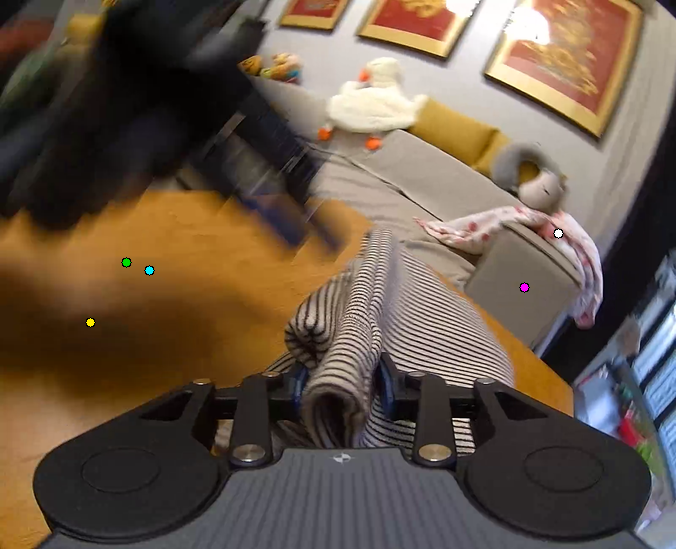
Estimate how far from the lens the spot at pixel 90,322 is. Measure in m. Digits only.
0.152
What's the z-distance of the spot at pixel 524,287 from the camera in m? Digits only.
0.630
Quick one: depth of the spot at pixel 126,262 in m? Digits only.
0.209
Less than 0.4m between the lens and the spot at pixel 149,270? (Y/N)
Y
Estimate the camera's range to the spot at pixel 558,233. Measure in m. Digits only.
0.660
